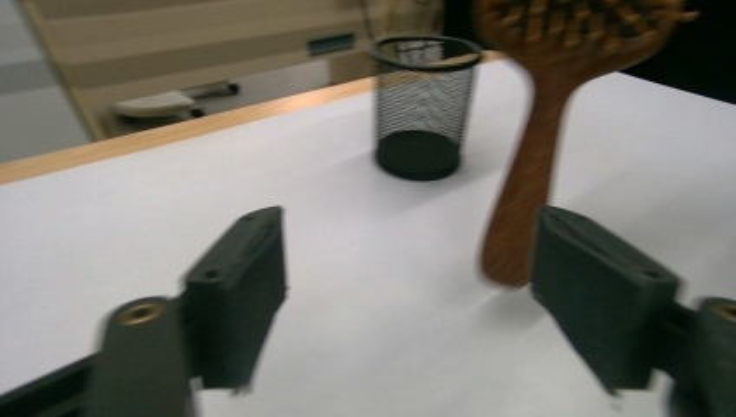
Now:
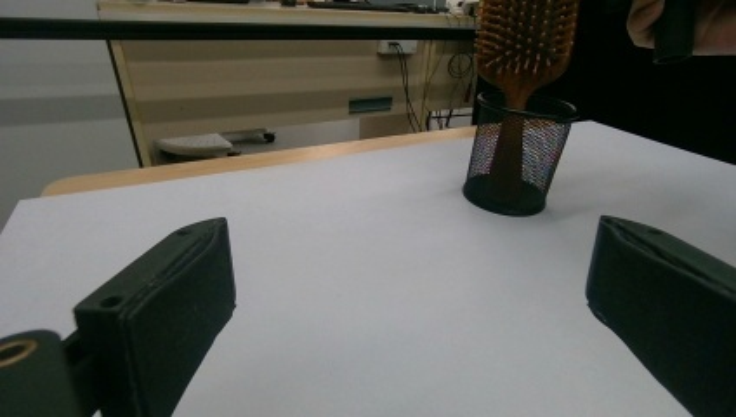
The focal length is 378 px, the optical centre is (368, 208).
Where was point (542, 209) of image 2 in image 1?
[455, 169]
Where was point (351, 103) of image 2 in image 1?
[310, 44]
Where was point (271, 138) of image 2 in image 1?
[235, 89]
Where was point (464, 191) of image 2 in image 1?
[376, 155]
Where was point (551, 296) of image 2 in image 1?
[439, 277]
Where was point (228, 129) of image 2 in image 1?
[179, 86]
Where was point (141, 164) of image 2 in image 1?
[92, 136]
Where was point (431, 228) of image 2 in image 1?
[328, 204]
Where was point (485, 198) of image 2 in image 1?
[393, 162]
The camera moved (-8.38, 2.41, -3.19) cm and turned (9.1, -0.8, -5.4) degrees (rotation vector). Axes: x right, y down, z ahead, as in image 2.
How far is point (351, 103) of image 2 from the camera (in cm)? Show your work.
Match in image 1: (310, 44)
Lens distortion: small
With the camera's turn undone = (310, 44) rotated by (-9.1, 0.8, 5.4) degrees = (330, 107)
Disparity in x = 330 - 351 = -21 px
Pixels from centre = 330 - 368 = -38 px
Depth = (focal length · move right - pixels from centre · move ahead) / disparity = (378 · (-8.38) - (-38) · (-3.19)) / (-21) = (-3167.64 - 121.22) / (-21) = -3288.86 / (-21) = 156.6 cm
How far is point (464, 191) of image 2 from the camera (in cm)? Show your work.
Match in image 1: (376, 155)
Lens distortion: small
With the camera's turn undone = (376, 155) rotated by (-9.1, 0.8, 5.4) degrees = (383, 217)
Disparity in x = 383 - 464 = -81 px
Pixels from centre = 383 - 368 = 15 px
Depth = (focal length · move right - pixels from centre · move ahead) / disparity = (378 · (-8.38) - 15 · (-3.19)) / (-81) = (-3167.64 - (-47.85)) / (-81) = -3119.79 / (-81) = 38.5 cm
